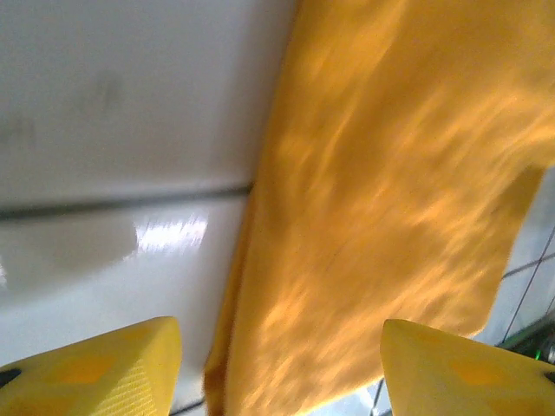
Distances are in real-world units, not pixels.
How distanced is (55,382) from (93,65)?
2.81 inches

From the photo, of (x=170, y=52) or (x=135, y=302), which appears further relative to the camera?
(x=135, y=302)

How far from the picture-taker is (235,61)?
10.3 centimetres

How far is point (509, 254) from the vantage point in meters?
0.236

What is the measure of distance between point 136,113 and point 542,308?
18.64 inches

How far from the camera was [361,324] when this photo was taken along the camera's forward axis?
6.11 inches

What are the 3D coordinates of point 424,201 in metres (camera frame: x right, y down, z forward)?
(0.067, -0.004, 0.153)

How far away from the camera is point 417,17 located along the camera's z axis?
11.7cm

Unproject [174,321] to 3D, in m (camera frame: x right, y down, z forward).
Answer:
(-0.026, 0.029, 0.089)

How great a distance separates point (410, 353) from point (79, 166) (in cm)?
9.5

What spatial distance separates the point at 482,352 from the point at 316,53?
90 mm

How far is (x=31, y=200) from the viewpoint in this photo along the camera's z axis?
8.9cm

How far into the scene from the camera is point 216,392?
0.484ft

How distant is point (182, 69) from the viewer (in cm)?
9.6

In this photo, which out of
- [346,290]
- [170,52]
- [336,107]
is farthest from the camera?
[346,290]

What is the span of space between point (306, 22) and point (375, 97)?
3.6 cm

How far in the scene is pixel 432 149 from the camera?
0.141 m

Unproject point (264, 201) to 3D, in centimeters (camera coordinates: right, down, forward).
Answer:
(-0.4, -0.3, 11.5)

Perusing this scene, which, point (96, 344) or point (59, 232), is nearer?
point (96, 344)

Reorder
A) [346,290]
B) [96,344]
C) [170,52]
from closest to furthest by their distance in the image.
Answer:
1. [96,344]
2. [170,52]
3. [346,290]

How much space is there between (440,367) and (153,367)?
2.34 inches

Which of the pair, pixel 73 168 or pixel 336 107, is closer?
pixel 73 168

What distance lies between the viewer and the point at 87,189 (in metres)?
0.095
